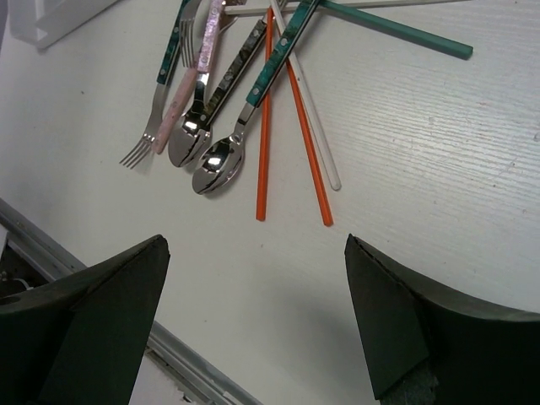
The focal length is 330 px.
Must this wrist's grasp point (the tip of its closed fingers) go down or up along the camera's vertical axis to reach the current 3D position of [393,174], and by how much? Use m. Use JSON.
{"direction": "up", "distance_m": 0.042}

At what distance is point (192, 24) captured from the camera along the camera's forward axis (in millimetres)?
334

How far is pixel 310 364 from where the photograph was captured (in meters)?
0.28

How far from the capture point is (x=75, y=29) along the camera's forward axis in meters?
0.45

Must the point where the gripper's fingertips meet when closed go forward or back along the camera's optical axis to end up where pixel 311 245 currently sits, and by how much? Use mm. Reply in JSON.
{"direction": "forward", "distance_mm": 132}

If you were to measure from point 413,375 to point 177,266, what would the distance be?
11.98 inches

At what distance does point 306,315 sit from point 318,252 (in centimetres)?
5.6

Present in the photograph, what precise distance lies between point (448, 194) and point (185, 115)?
0.25 m

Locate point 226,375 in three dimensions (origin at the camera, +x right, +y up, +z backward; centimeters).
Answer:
(-4.3, -16.4, -32.2)

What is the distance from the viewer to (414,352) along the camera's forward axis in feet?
0.26

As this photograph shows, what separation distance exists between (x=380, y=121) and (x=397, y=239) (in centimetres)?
9.2

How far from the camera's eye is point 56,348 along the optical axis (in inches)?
2.81

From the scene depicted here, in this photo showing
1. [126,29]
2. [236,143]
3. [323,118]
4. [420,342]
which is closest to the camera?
[420,342]

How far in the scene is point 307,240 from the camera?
0.28 metres

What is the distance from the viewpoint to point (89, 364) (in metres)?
0.09

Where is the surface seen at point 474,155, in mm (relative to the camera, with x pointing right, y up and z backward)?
(141, 36, -227)

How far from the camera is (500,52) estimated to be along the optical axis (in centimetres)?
22.1

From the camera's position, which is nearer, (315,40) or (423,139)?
(423,139)

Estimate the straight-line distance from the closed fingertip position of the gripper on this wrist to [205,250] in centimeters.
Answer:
19.7

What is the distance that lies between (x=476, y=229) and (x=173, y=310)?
29.4cm

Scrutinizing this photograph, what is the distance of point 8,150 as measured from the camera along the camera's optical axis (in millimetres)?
532

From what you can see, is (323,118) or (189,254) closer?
(323,118)

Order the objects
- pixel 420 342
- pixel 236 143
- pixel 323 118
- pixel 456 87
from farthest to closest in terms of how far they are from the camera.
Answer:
pixel 236 143
pixel 323 118
pixel 456 87
pixel 420 342

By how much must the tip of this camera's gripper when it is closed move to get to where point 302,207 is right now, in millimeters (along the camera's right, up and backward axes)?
(34, 16, -137)

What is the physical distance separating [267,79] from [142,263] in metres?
0.21

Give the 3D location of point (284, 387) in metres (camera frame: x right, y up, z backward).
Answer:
(0.013, -0.160, -0.292)
